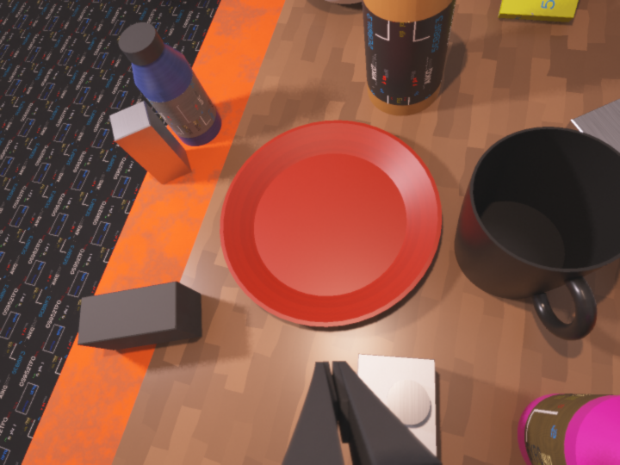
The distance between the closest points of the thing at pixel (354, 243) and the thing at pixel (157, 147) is 5.5 centimetres.
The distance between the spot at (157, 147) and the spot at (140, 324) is 14.9 centimetres.
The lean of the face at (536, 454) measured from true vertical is 0 degrees.
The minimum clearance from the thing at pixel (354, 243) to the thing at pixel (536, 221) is 1.1 centimetres.
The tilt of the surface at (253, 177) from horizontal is 31 degrees.
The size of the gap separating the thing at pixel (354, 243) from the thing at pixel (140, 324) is 3.4 centimetres.
